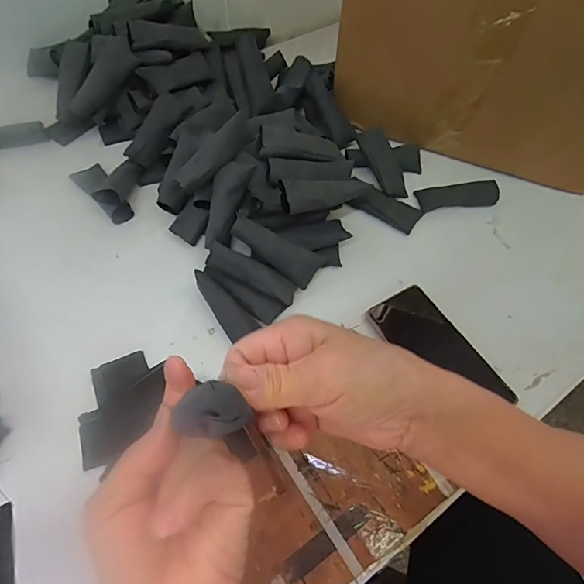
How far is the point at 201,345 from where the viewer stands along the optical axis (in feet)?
1.527

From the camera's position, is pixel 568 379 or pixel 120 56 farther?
pixel 120 56

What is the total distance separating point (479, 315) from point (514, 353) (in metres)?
0.054

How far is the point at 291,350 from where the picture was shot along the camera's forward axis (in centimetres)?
22.5

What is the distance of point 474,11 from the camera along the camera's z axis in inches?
17.92

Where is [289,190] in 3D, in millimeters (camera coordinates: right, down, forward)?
(-3, -107, 460)

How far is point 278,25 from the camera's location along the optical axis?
741mm

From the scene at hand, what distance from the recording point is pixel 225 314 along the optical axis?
1.522 feet

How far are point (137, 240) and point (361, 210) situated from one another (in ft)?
0.939

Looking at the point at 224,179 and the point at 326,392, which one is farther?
the point at 224,179

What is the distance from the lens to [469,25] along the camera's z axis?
1.527ft

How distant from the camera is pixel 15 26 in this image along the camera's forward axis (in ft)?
2.642

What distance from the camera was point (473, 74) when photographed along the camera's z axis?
50.8 cm

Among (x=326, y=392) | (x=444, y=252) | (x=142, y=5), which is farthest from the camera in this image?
(x=142, y=5)

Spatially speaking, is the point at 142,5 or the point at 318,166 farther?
the point at 142,5

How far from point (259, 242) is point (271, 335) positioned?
0.853ft

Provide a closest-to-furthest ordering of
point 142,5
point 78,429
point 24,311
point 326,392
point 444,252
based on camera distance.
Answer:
point 326,392 → point 78,429 → point 24,311 → point 444,252 → point 142,5

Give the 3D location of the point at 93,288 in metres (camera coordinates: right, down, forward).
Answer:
(-0.230, -0.004, 0.500)

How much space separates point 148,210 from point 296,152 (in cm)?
20.4

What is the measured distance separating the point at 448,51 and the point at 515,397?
0.385 meters

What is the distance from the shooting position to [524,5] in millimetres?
441

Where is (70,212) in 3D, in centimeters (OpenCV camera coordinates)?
(-28.1, -10.1, 55.0)

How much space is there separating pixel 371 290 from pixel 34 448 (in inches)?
14.93
